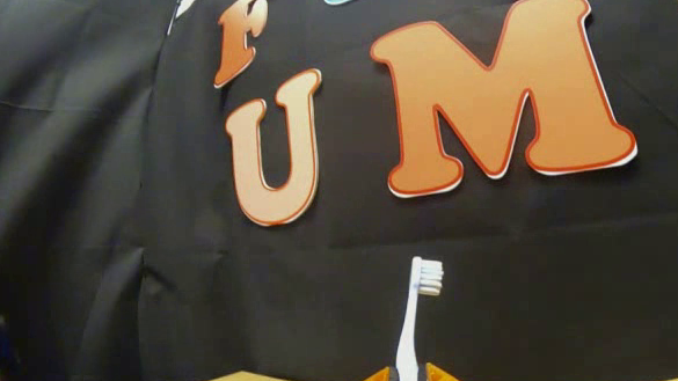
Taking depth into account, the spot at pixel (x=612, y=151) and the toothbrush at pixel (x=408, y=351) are 41.2 centimeters apart.
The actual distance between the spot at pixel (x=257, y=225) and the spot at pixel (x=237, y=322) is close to 27.1 centimeters.
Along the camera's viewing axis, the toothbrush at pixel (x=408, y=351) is 14.2 centimeters out.
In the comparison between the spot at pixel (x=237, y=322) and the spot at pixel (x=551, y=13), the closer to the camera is the spot at pixel (x=551, y=13).
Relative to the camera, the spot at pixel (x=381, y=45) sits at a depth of 59.3 centimeters.
